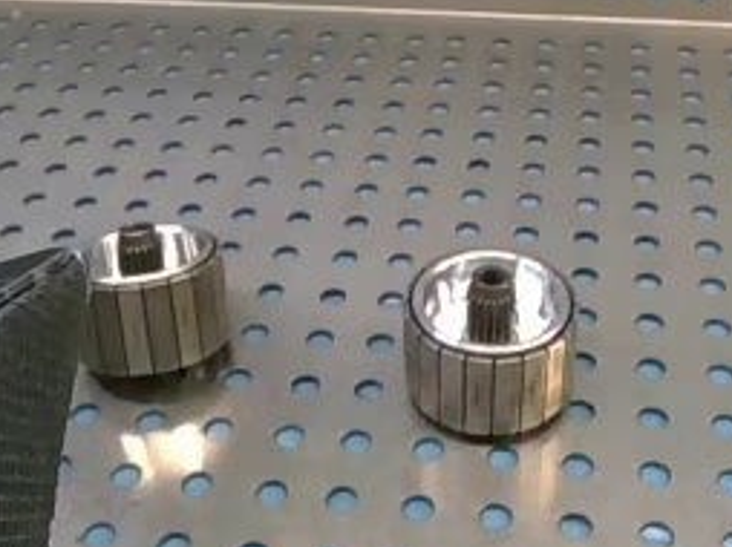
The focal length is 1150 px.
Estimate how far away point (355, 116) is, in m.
0.341
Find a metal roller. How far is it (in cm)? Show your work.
Position in the image: (485, 312)
Edge pixels: (488, 251), (488, 436)
Span in the image = 436 - 251 = 185 px
Actual span ≈ 3.8 cm
Distance = focal length * actual span / span in the image = 1150 * 3.8 / 185 = 23.6 cm
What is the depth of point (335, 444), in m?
0.233
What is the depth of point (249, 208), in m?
0.306
